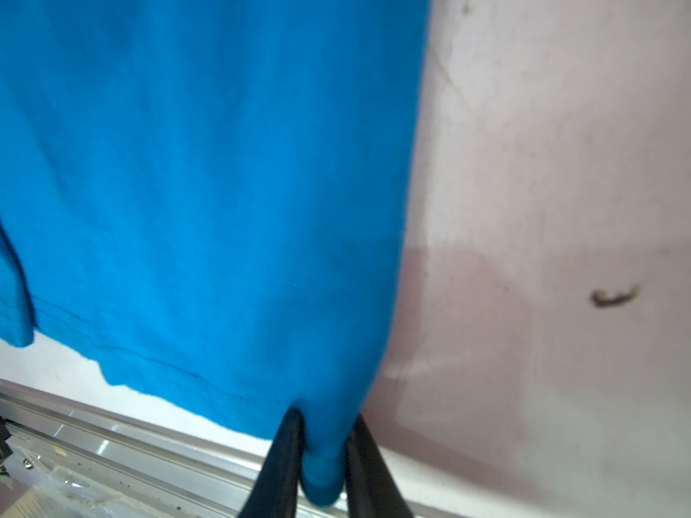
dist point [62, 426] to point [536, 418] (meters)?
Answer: 0.270
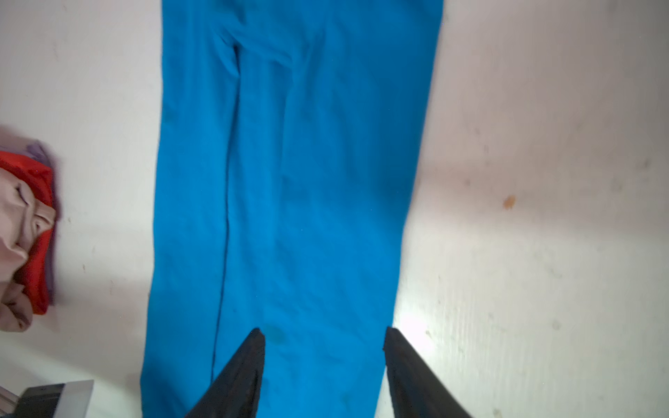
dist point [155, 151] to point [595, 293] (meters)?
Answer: 0.375
